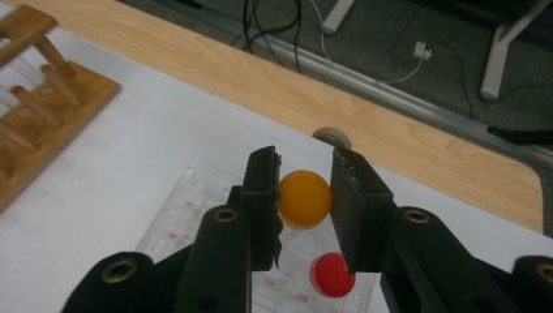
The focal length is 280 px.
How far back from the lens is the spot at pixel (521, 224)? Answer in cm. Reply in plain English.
From the viewpoint of this photo, the spot at pixel (521, 224) is 31.0 centimeters away.
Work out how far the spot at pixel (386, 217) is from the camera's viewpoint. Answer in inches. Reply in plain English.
The camera is separated from the spot at pixel (386, 217) by 2.9 inches.
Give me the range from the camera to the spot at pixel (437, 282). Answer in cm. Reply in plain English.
The spot at pixel (437, 282) appears at a camera distance of 5.0 centimeters.
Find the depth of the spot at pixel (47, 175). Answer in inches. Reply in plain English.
Measured from the camera, the spot at pixel (47, 175) is 10.9 inches away.
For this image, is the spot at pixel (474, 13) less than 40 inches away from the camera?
nope
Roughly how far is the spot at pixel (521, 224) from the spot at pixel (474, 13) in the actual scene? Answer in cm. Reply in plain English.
distance from the spot at pixel (521, 224) to the spot at pixel (474, 13) is roughly 158.8 centimeters
